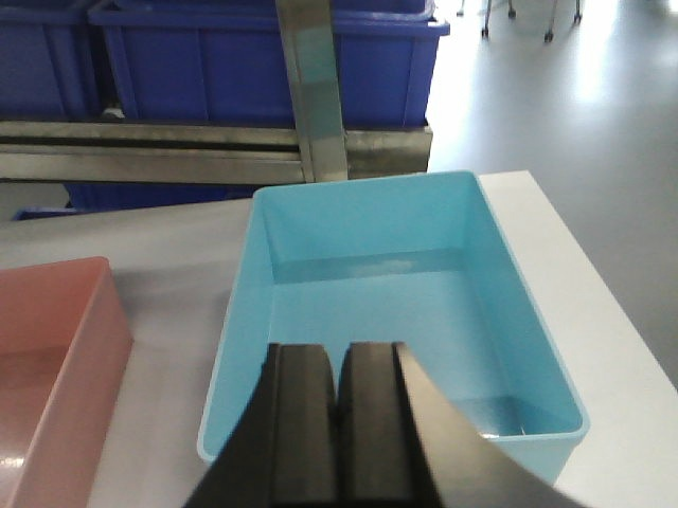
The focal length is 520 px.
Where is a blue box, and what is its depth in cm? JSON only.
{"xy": [398, 258], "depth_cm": 61.2}
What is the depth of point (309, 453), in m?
0.080
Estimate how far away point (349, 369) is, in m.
0.101
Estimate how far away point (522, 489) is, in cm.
6.7
